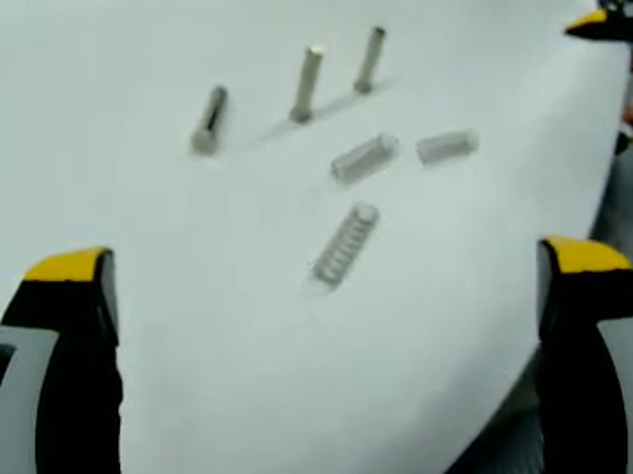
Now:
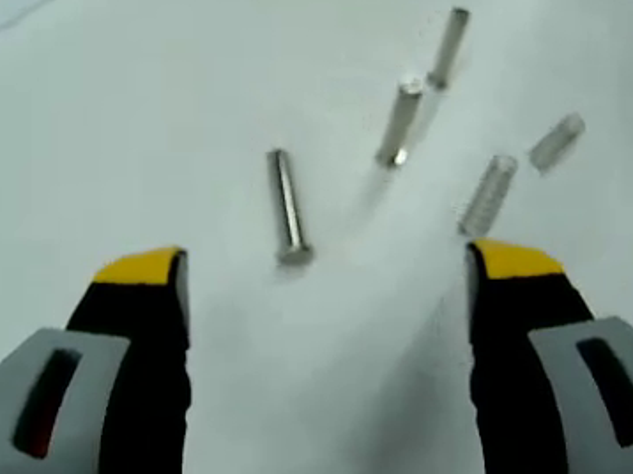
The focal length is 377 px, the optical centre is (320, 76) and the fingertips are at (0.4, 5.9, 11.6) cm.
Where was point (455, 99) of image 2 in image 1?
[372, 102]
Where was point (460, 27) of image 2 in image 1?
[378, 43]
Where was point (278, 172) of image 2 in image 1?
[215, 98]
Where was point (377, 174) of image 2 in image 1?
[288, 123]
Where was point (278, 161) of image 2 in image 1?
[218, 94]
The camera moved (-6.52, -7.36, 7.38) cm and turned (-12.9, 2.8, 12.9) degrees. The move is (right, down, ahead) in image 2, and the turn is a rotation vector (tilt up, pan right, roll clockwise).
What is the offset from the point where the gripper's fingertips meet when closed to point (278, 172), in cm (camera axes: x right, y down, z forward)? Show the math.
In image 1: (215, 98)
Lens distortion: small
Without the rotation = (215, 98) rotated by (12.9, -2.8, -12.9) degrees = (192, 39)
Parallax in y = 39 − 172 = -133 px
Pixels from centre = 39 − 76 = -37 px
Depth = (focal length × move down − pixels from centre × move ahead) ÷ parallax = (377 × (-7.36) − (-37) × 7.38) ÷ (-133) = (-2774.72 − (-273.06)) ÷ (-133) = -2501.66 ÷ (-133) = 18.8 cm
Right of the camera ≈ -2.2 cm
Down from the camera ≈ 5.0 cm
From the fingertips = (right, down, depth) − fingertips = (-2.2, 5.0, 18.8) − (0.4, 5.9, 11.6) = (-2.6, -0.9, 7.2) cm
Between the fingers? no
